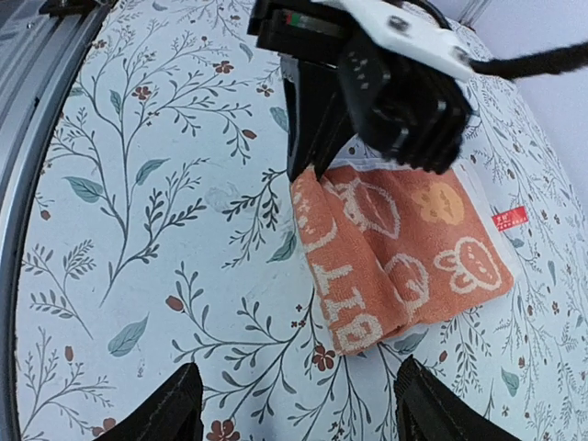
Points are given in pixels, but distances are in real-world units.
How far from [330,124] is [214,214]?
0.293 ft

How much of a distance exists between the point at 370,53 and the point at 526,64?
0.153 feet

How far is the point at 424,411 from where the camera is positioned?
71mm

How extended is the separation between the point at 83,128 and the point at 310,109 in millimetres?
168

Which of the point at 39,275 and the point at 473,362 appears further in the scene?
the point at 473,362

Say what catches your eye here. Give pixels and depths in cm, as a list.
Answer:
- orange-red towel (403, 239): 20.8 cm

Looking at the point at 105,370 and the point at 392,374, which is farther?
the point at 392,374

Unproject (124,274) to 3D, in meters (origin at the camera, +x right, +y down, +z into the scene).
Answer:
(-0.098, 0.032, 0.159)

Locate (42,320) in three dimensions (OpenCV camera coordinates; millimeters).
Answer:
(-143, 58, 131)

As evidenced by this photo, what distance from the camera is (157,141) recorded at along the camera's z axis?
0.20 metres

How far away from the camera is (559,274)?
0.922 ft

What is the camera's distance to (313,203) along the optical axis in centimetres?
17.8

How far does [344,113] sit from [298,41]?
0.04 metres

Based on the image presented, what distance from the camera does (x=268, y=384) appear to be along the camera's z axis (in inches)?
6.17

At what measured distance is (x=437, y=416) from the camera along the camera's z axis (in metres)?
0.06

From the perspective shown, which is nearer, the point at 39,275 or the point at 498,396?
the point at 39,275

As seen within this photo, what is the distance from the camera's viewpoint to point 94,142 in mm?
186

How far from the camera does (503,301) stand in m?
0.23
